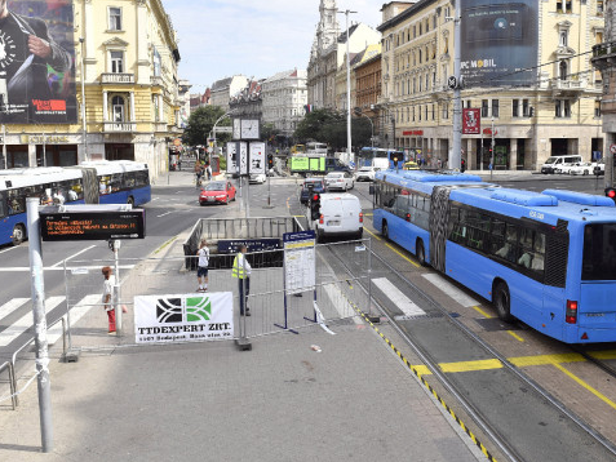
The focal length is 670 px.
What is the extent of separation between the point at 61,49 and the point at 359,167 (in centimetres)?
3210

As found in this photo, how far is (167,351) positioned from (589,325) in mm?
7859

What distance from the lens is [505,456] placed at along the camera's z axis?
860cm

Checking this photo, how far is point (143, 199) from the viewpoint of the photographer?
44.0 metres

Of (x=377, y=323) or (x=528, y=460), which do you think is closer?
(x=528, y=460)

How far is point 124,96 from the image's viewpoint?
2347 inches

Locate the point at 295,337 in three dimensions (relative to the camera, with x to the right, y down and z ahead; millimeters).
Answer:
(-244, 2153, 13775)

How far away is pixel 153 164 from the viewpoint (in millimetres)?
64202

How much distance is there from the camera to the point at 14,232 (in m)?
27.3

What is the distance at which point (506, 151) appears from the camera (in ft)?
240

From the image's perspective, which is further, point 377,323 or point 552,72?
point 552,72

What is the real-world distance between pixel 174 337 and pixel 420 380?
15.8 feet

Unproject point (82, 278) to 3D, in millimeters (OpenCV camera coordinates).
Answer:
(-6267, 1300, 19436)

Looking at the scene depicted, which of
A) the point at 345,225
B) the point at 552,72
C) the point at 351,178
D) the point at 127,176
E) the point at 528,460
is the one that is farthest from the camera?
the point at 552,72

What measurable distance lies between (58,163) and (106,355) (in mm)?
51710

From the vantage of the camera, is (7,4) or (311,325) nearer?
(311,325)

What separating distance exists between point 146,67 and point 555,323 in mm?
53477

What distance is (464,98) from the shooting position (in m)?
74.2

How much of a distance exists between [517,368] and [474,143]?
6467 cm

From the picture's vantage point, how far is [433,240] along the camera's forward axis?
1994 centimetres

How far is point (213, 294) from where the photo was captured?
13.0 m

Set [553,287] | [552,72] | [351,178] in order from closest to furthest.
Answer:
[553,287], [351,178], [552,72]

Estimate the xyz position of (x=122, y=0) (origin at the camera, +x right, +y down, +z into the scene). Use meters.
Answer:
(-15.90, -19.84, 58.67)
